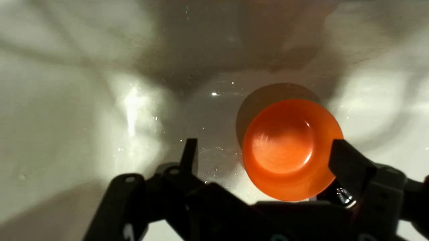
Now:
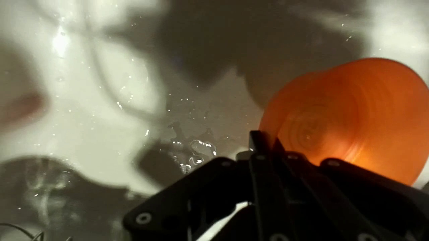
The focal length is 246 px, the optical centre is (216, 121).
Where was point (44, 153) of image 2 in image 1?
out of view
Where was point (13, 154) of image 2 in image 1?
out of view
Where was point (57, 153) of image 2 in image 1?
out of view
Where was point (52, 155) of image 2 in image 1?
out of view
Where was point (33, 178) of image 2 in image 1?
out of view
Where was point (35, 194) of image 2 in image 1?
out of view
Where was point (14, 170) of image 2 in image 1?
out of view
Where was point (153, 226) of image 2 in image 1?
on the gripper
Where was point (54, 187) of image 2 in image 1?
out of view
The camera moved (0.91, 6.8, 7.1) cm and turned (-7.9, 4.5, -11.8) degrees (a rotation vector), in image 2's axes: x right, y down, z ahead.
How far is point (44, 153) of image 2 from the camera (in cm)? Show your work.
Same point in image 1: out of view, so can't triangulate
Depth ≈ 26.8 cm
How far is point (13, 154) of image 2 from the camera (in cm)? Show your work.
Same point in image 1: out of view, so can't triangulate
Depth ≈ 26.4 cm
